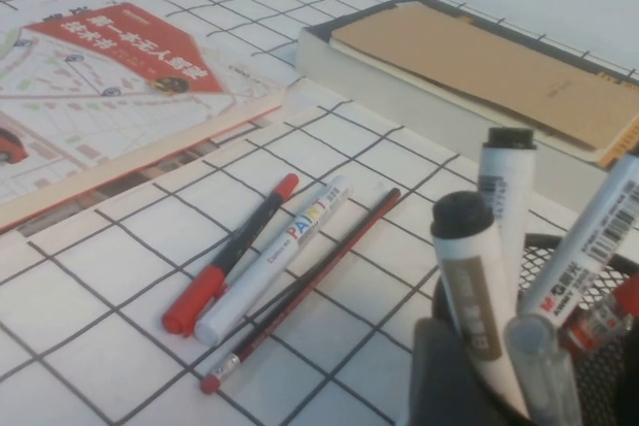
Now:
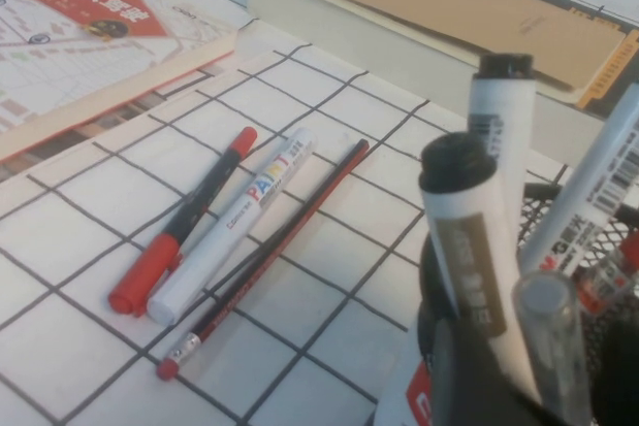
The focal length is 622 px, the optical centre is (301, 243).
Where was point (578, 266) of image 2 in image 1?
[576, 307]
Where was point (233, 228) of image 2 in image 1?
[273, 263]
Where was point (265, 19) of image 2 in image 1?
[311, 76]
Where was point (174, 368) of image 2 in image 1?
[216, 384]
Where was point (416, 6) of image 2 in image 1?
[450, 69]
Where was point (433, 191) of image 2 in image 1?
[441, 237]
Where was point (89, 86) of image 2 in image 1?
[153, 133]
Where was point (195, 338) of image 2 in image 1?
[235, 358]
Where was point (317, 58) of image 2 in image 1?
[357, 113]
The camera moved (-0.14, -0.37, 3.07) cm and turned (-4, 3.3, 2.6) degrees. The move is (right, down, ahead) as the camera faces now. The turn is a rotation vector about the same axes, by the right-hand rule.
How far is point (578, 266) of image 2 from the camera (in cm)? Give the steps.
Match in image 1: (576, 307)
Lens distortion: small
With the camera's turn undone = (576, 307) rotated by (4, -3.3, -2.6) degrees = (535, 251)
Disparity in x = 535 - 578 = -43 px
Pixels from centre = 535 - 301 = 234 px
Depth = (focal length × move right - pixels from centre × move ahead) / disparity = (622 × (-0.14) - 234 × 3.07) / (-43) = (-87.08 - 718.38) / (-43) = -805.46 / (-43) = 18.7 cm
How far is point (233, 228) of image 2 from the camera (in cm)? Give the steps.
Match in image 1: (273, 263)
Lens distortion: small
With the camera's turn undone = (273, 263) rotated by (4, -3.3, -2.6) degrees = (237, 222)
Disparity in y = 222 - 228 = -6 px, too small to triangulate
Depth ≈ 28.1 cm
